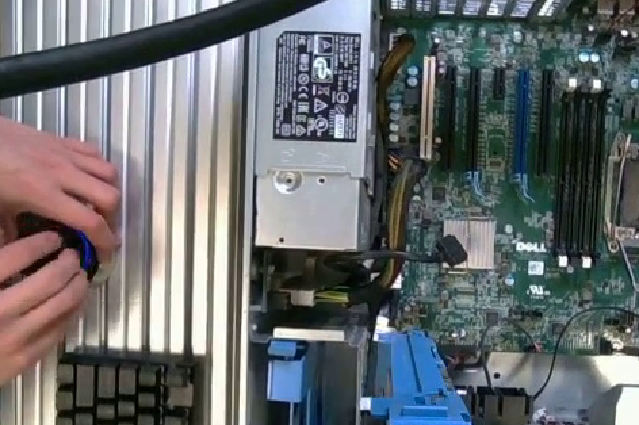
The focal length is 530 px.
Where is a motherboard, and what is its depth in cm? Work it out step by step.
Pixel: (586, 141)
Opposite edges: (574, 15), (574, 352)
Span in the image = 352 - 15 = 337 px
Actual span ~ 29.4 cm
Distance from the camera = focal length * actual span / span in the image = 530 * 29.4 / 337 = 46.2 cm
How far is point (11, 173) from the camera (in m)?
0.41
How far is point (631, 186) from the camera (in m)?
0.46
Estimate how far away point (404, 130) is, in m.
0.46
